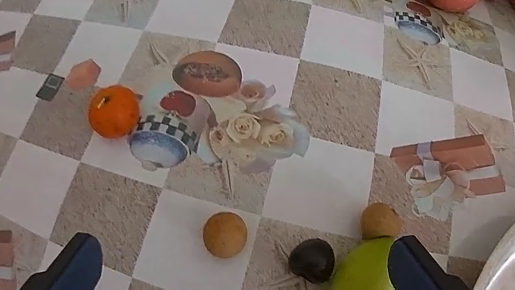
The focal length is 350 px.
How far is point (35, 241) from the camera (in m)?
0.20
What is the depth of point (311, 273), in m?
0.18
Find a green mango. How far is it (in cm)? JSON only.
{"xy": [360, 281], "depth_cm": 16.4}
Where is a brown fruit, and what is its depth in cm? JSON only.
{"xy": [380, 221], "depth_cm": 18.8}
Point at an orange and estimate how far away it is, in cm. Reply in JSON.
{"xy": [114, 111], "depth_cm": 21.6}
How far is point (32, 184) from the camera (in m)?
0.22
